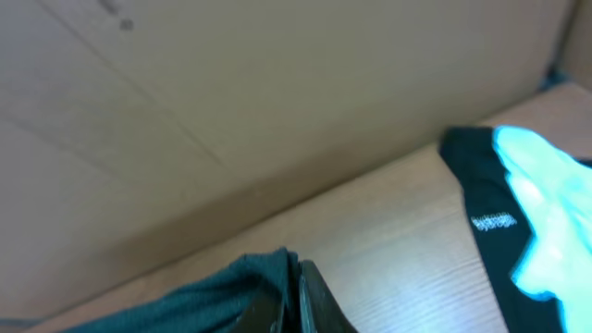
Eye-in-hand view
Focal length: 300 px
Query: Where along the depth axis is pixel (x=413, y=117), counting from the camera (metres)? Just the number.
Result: 0.597
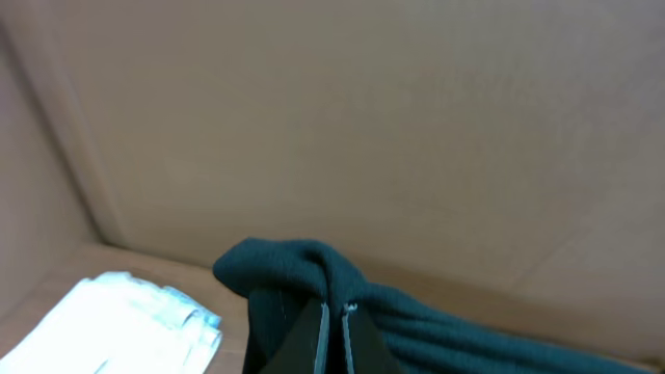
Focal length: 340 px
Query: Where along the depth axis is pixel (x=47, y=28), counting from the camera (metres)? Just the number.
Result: 0.432
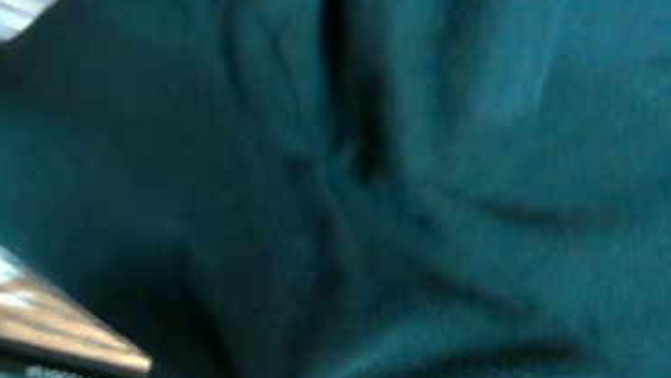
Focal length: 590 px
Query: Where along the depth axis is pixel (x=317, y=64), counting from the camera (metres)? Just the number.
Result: 0.233
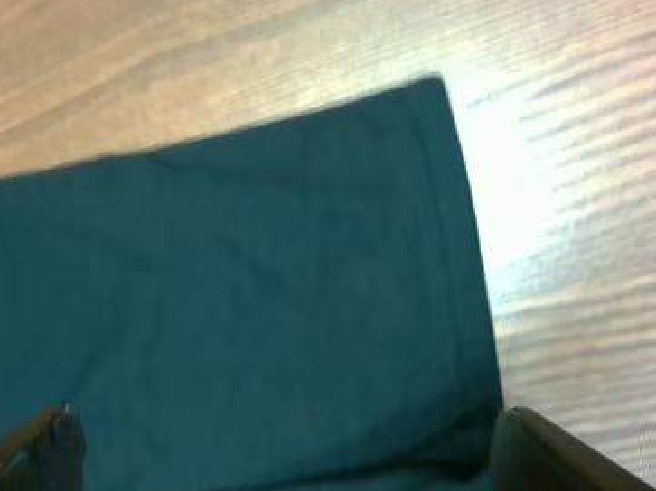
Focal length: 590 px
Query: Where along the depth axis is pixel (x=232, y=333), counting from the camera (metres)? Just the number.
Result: 0.363
